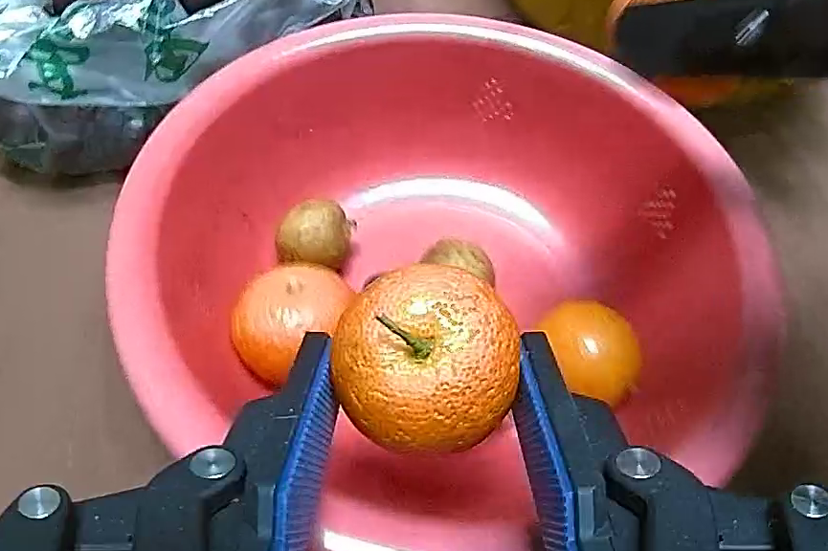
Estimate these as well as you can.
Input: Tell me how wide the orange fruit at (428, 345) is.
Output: 3.5 cm.
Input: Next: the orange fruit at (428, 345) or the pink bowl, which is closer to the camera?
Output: The orange fruit.
